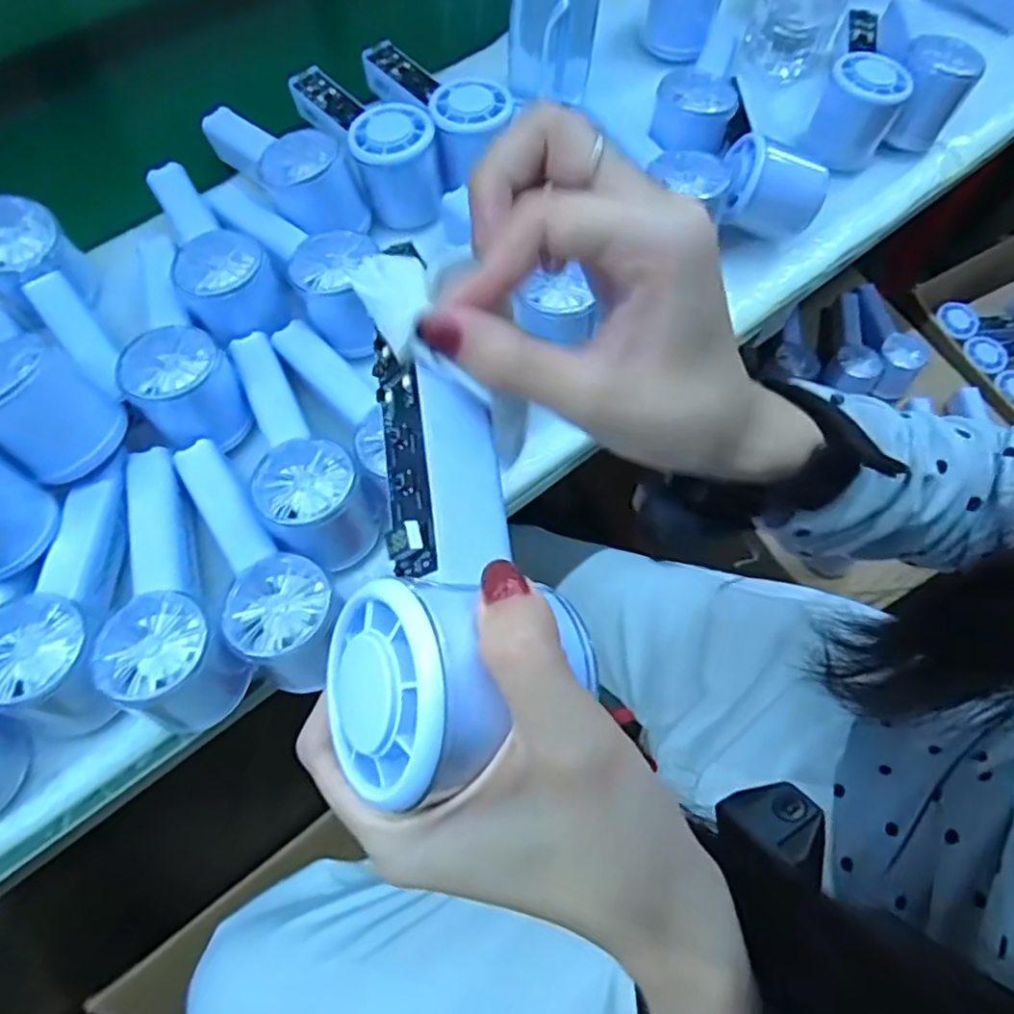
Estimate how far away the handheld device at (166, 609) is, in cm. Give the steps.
Endpoints: (129, 456), (227, 717)
Actual size ≈ 14.7 cm
Size in pixels = √((227 - 129)² + (717 - 456)²) = 279 px
Focal length ≈ 650 px
Depth = focal length · actual size / size in pixels = 650 · 14.7 / 279 = 34.2 cm
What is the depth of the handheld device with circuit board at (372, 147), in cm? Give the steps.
Endpoints: (311, 65), (429, 225)
Actual size ≈ 14.3 cm
Size in pixels = √((429 - 311)² + (225 - 65)²) = 199 px
Depth = focal length · actual size / size in pixels = 650 · 14.3 / 199 = 46.7 cm
